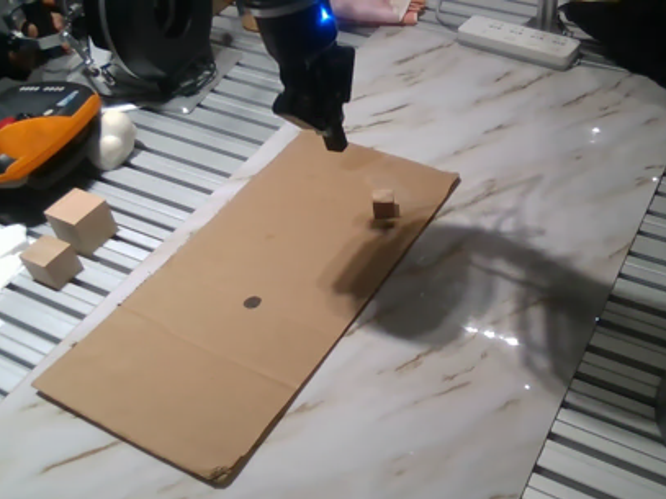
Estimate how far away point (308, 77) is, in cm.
75.9
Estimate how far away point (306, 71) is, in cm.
75.5
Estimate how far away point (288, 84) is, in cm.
75.0
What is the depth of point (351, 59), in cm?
81.5
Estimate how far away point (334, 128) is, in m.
0.82
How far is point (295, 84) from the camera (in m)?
0.75
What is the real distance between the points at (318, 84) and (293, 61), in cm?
3.8
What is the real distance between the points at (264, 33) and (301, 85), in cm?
6.0
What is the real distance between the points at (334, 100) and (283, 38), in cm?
10.2
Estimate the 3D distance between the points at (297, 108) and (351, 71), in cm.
10.1
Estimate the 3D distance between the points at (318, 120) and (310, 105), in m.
0.02
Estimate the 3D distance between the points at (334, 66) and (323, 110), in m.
0.05
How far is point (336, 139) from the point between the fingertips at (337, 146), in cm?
2.3
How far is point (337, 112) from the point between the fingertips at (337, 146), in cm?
4.4
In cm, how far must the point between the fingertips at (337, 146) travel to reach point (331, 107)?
4.7
